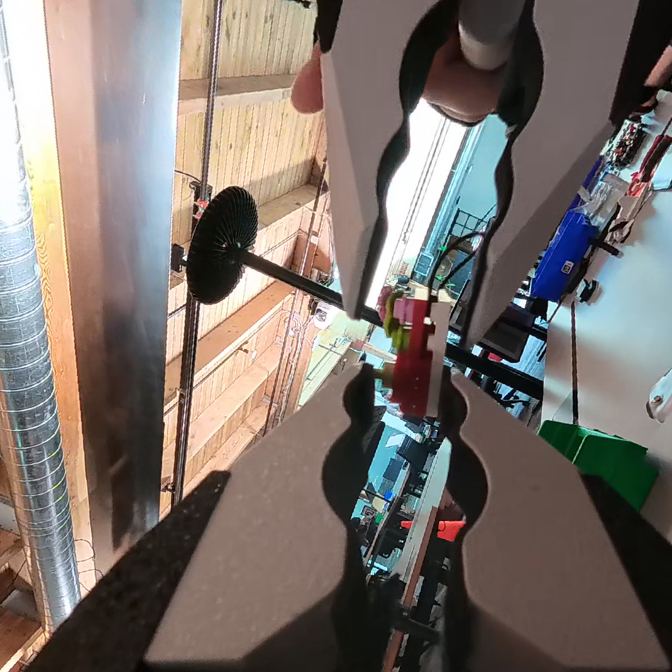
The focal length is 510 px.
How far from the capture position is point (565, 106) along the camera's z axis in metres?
0.129

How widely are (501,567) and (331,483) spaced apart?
0.036 m

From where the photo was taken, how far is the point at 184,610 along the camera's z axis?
67mm

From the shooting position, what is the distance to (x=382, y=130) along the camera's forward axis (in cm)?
13.6

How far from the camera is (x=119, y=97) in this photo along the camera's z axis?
222.1 cm

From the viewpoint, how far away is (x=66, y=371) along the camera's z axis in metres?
3.002

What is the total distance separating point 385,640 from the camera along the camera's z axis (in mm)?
1764

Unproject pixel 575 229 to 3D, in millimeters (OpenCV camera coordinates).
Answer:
(825, -350, 1715)

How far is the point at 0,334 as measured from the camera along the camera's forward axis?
7.288 ft

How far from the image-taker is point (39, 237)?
2.519 metres

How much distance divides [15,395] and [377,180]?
2.663 metres

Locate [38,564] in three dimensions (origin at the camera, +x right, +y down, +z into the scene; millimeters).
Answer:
(-1770, 1409, 3123)

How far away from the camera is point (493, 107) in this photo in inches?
7.81

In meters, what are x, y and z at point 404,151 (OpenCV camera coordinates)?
(0.020, -0.047, 0.143)
